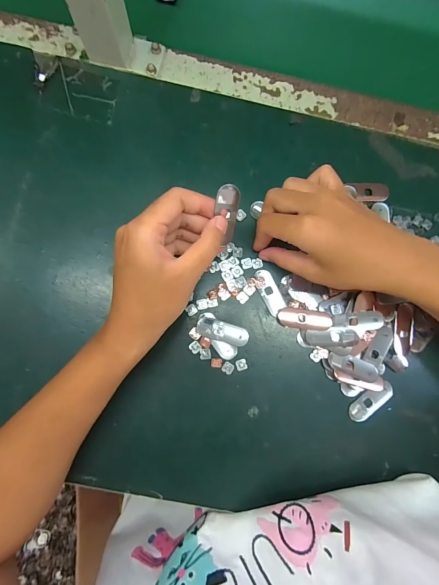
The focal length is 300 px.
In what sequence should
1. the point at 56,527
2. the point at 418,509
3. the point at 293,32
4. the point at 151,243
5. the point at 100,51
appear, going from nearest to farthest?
the point at 151,243
the point at 418,509
the point at 100,51
the point at 293,32
the point at 56,527

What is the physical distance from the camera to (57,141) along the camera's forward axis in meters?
0.302

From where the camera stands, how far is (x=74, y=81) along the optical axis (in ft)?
1.021

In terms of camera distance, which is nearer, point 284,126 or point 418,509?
point 418,509

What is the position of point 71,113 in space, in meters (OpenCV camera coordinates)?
(-0.151, -0.182, 0.307)

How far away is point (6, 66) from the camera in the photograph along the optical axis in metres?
0.307

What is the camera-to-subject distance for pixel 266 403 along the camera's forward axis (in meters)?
0.286

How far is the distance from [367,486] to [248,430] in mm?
111

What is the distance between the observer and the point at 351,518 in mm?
225

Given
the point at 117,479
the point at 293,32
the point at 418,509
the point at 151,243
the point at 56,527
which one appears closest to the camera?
the point at 151,243

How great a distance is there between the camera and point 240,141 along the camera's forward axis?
31.1cm

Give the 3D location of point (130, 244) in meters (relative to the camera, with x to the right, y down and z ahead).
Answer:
(-0.060, -0.033, 0.205)

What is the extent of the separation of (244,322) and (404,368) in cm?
16.3

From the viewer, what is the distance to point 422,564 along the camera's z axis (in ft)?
0.618

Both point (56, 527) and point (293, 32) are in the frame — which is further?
point (56, 527)

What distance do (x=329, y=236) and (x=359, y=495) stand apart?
0.705 ft

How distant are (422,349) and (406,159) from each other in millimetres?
200

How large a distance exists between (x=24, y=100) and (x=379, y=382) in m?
0.446

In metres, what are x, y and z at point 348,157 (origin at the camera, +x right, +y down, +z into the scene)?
(0.135, -0.141, 0.316)

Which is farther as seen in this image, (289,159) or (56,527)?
(56,527)

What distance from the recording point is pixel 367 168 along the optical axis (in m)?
0.317

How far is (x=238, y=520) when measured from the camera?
0.268m

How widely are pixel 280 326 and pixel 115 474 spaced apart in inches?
7.96
